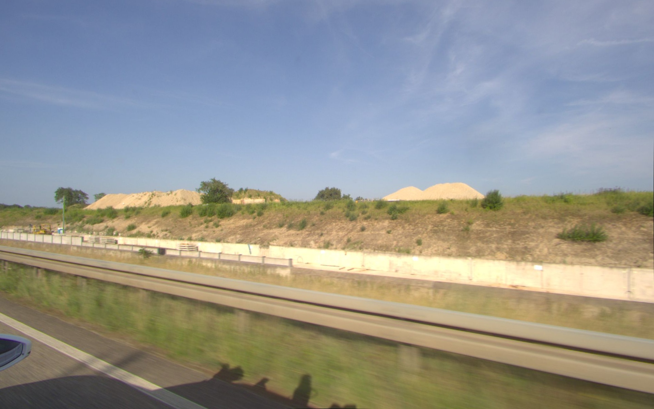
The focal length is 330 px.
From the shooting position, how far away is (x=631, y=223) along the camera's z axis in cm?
3426

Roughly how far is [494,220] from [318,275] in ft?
96.3

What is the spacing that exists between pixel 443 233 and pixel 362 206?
15536 millimetres

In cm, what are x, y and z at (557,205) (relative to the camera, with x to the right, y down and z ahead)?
(2787, -67, 4048)

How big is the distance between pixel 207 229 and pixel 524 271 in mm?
52045

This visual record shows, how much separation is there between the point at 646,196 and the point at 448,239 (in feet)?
73.0

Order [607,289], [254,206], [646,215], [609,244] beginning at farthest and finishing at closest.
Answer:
[254,206] → [646,215] → [609,244] → [607,289]

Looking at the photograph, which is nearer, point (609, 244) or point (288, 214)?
point (609, 244)

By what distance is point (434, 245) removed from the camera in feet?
128

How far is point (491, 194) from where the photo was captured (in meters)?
44.3

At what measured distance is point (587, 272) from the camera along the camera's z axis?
23910 millimetres

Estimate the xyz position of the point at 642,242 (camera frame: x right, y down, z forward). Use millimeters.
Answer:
(29521, 2825, 31295)

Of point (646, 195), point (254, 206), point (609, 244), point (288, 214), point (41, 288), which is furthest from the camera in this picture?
point (254, 206)

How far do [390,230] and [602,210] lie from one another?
932 inches

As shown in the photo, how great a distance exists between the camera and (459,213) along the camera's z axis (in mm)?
44608

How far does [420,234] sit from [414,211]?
23.0 feet

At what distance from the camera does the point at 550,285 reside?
25043 millimetres

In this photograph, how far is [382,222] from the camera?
157 feet

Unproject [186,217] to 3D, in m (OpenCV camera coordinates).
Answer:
(-30.33, 1.48, 71.81)

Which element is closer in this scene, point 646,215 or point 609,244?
point 609,244

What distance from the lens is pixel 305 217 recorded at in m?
55.8

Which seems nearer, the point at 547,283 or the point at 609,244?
the point at 547,283

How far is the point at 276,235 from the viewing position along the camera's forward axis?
172ft
